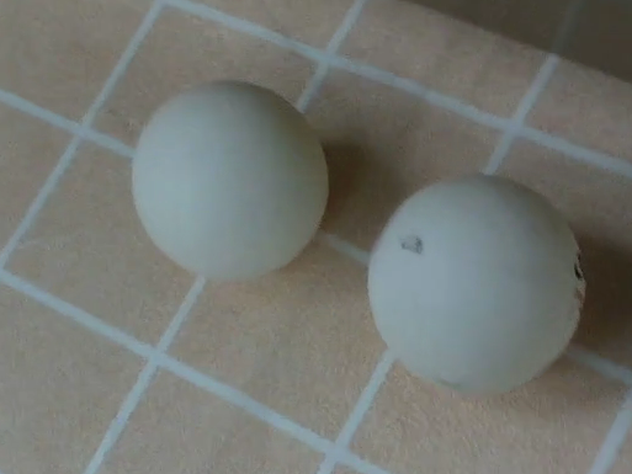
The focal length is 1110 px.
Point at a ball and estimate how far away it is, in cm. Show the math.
Position in the image: (229, 160)
Edges: (229, 81), (229, 280)
Size in the image = 280 - 81 = 199 px
True size ≈ 3.9 cm
Distance from the camera = focal length × true size / size in the image = 1110 × 3.9 / 199 = 21.8 cm
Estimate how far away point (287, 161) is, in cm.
21.6
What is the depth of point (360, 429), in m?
0.228
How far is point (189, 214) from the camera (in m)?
0.216
